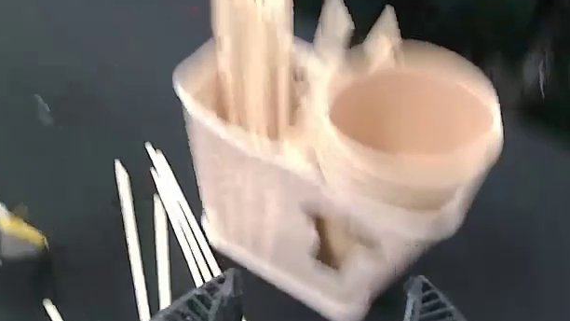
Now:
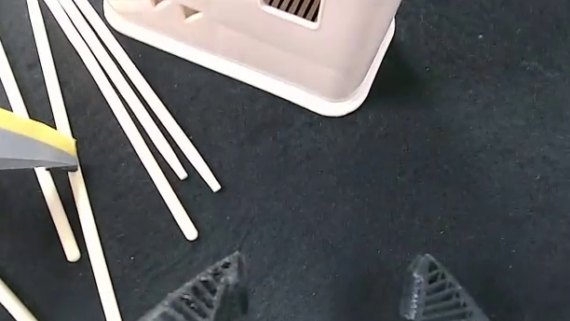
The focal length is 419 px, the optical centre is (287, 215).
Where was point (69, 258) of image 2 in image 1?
out of view
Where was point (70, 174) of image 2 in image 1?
out of view
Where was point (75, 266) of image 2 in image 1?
out of view
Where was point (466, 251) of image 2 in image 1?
out of view
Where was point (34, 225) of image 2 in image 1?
out of view
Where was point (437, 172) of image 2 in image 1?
out of view
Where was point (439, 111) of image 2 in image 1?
hidden
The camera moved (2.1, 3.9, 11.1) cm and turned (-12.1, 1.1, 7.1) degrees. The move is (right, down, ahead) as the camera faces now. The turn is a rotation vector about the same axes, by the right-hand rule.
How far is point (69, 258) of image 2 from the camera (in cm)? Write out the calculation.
Match in image 1: out of view, so can't triangulate
Depth ~ 19.2 cm
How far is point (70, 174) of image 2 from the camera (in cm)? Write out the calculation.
Match in image 1: out of view, so can't triangulate
Depth ~ 20.2 cm
